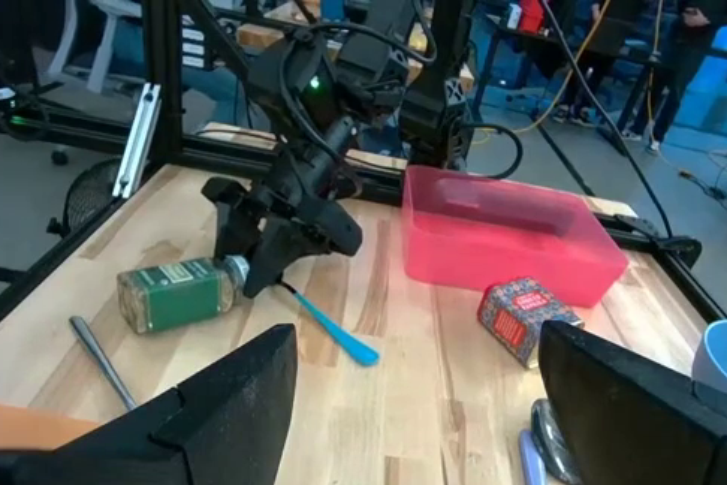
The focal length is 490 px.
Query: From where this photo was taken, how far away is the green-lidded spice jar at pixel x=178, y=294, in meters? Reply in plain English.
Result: The green-lidded spice jar at pixel x=178, y=294 is at a depth of 0.392 meters.
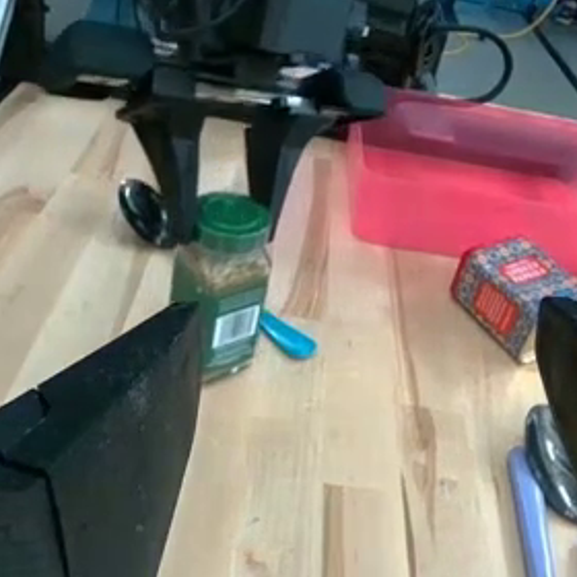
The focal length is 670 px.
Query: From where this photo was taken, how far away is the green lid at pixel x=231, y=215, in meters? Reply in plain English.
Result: The green lid at pixel x=231, y=215 is at a depth of 0.357 meters.
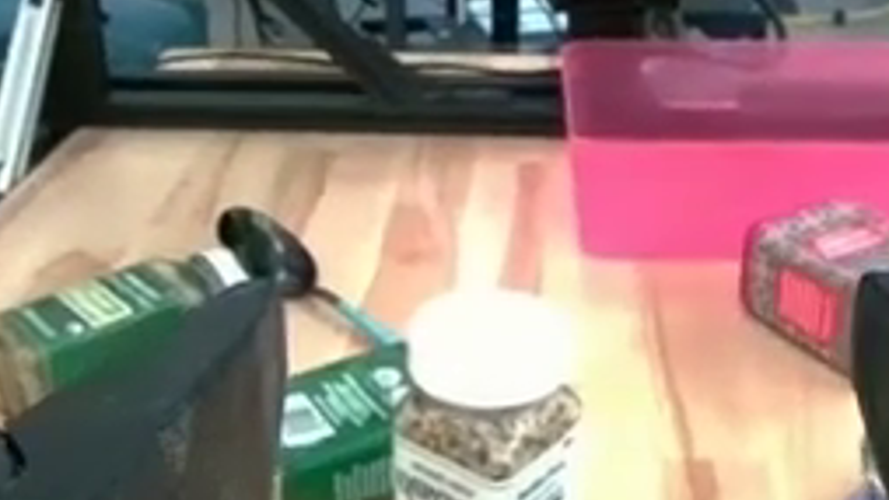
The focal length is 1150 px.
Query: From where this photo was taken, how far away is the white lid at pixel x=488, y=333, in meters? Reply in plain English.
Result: The white lid at pixel x=488, y=333 is at a depth of 0.320 meters.
